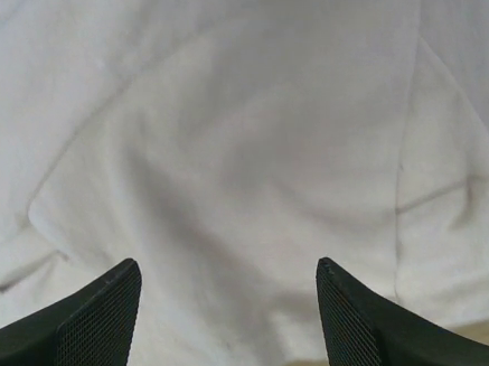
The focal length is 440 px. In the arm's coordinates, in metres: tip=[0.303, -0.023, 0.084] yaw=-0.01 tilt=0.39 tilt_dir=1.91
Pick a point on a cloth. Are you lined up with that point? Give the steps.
Cloth: at (226, 113)
Spot straight below the gripper: (250, 181)
Gap right in the image ≈ -0.011 m
Gap up in the image ≈ 0.033 m
Image right, in the arm's axes = (cos(yaw), sin(yaw)) = (cos(-0.01), sin(-0.01)) = (1.000, -0.010)
Image up, in the arm's axes = (-sin(yaw), cos(yaw)) = (0.010, 1.000)
Move = gap right · image right + gap up · image up = -0.011 · (1.000, -0.010) + 0.033 · (0.010, 1.000) = (-0.011, 0.033) m
Goal = tip + move = (0.303, -0.023) + (-0.011, 0.033) = (0.292, 0.010) m
Distance to move = √((-0.011)² + 0.033²) = 0.035 m
Lined up (within 0.02 m)? 0.035 ≥ 0.02, so no
